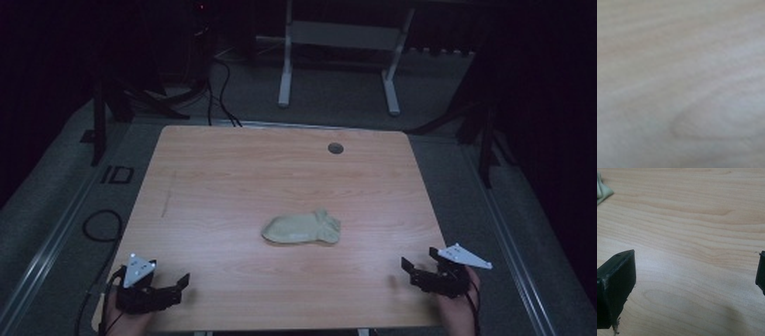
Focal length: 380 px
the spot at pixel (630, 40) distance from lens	14.6cm
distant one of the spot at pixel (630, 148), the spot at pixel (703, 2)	the spot at pixel (703, 2)
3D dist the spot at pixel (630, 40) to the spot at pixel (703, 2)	3.9cm
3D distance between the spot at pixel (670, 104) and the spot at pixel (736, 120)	2.3cm
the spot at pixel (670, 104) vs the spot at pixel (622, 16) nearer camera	the spot at pixel (670, 104)
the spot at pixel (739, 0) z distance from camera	16.8cm
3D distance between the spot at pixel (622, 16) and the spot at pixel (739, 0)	5.2cm
